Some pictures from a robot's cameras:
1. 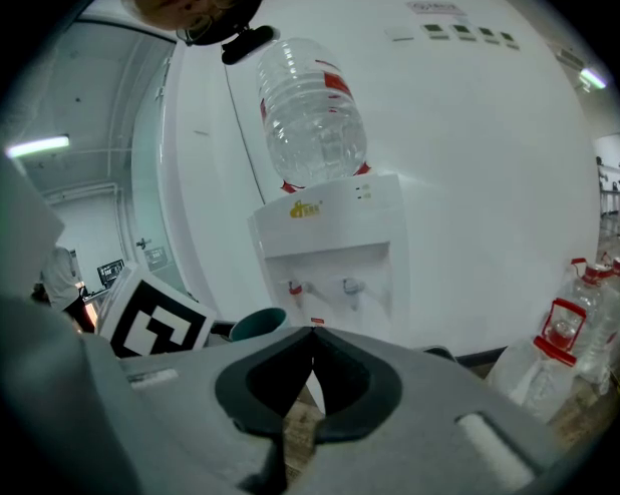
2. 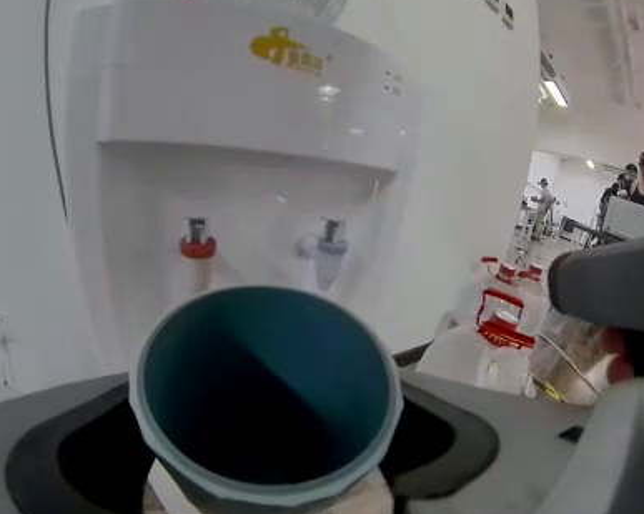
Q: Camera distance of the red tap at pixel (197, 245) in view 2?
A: I'd say 6.1 inches.
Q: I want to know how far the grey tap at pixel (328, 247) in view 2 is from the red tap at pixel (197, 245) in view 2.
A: 4.2 inches or so.
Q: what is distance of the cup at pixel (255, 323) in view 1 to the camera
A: It's 8.3 inches away.
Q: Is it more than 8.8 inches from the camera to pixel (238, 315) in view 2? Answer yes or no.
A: no
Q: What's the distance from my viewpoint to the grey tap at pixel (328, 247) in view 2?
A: Maybe 8.4 inches.
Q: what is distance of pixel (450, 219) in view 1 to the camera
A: Approximately 14.5 inches.
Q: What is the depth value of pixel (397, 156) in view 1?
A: Close to 15.5 inches.
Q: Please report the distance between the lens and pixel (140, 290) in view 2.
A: The camera is 7.2 inches from pixel (140, 290) in view 2.
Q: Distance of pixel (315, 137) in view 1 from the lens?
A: 10.6 inches from the camera.
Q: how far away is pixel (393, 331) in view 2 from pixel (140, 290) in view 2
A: Close to 34.0 inches.
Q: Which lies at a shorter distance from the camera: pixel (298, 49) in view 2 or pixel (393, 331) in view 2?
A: I'd say pixel (298, 49) in view 2.
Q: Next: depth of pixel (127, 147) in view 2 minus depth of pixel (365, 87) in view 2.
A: -2.4 inches.
